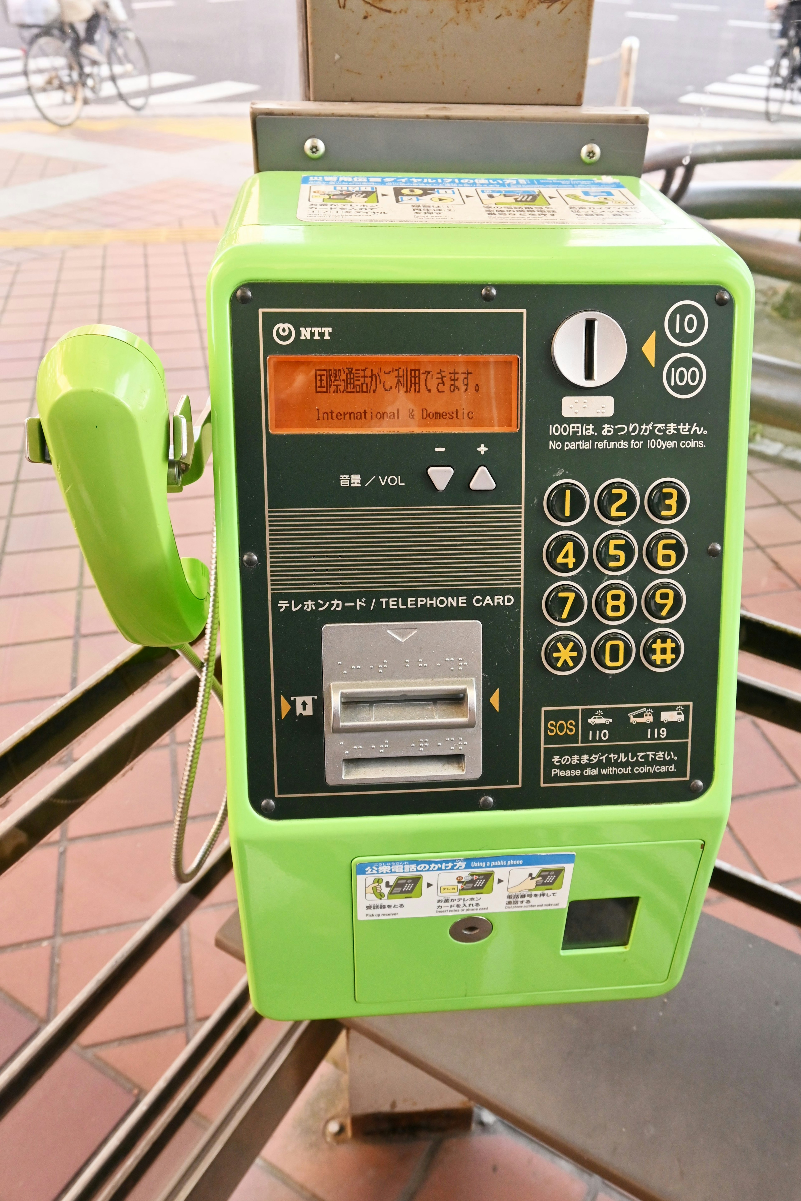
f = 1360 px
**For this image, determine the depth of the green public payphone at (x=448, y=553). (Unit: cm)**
73.0

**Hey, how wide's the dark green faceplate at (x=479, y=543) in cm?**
26.7

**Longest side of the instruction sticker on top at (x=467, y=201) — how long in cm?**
20.3

